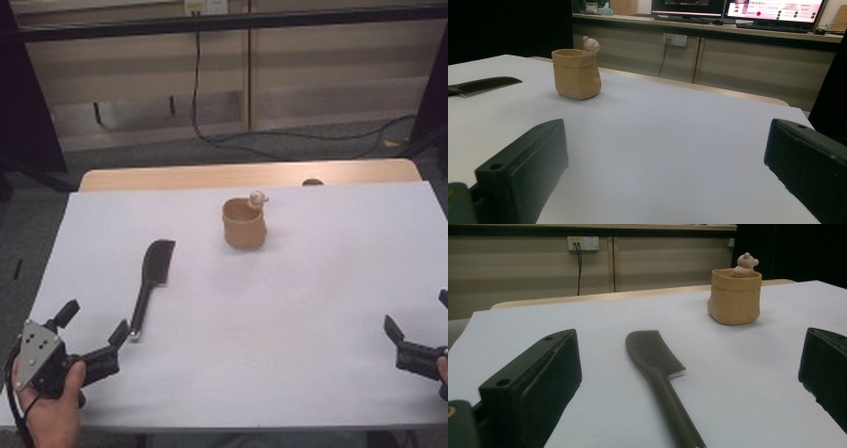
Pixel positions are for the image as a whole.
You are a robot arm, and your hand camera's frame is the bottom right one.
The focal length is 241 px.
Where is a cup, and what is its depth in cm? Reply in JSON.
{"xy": [734, 295], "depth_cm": 35.9}
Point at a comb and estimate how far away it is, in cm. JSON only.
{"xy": [661, 373], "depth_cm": 24.8}
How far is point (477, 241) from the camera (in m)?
1.187
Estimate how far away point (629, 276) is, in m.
1.618
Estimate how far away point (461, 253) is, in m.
1.184
